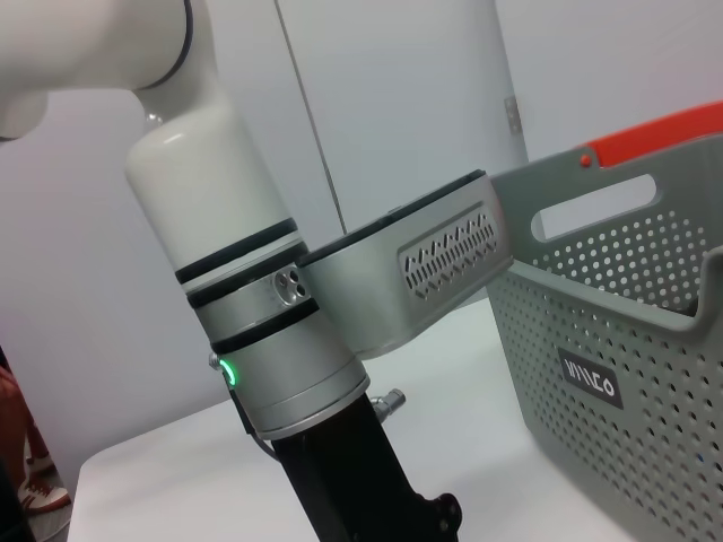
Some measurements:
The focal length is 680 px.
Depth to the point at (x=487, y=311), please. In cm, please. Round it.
83 cm.
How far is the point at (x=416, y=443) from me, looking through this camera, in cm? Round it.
59 cm.
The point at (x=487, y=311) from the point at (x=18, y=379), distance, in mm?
561 mm.
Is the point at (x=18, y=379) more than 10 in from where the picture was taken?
Yes.
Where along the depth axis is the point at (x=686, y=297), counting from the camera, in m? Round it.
0.57 m.
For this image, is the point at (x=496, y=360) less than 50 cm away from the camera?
No.
